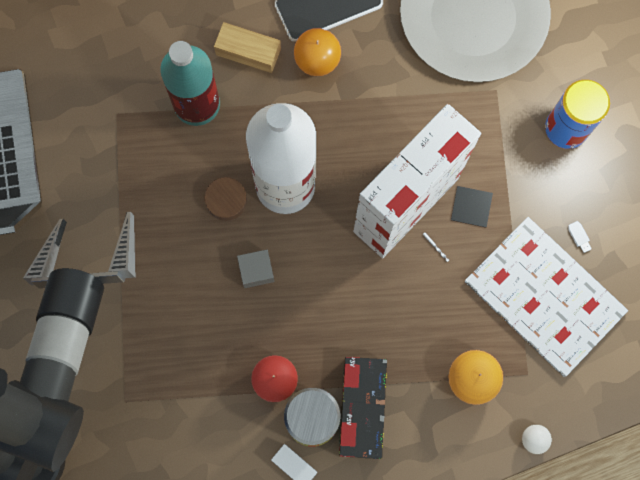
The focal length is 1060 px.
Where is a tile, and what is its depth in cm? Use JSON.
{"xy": [471, 206], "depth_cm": 156.1}
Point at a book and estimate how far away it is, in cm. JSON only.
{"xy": [546, 296], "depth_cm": 152.6}
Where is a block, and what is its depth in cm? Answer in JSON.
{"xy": [247, 47], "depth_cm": 158.1}
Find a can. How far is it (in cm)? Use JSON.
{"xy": [577, 113], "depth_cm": 146.9}
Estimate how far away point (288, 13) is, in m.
1.619
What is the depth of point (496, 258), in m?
1.537
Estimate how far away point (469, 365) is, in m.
1.449
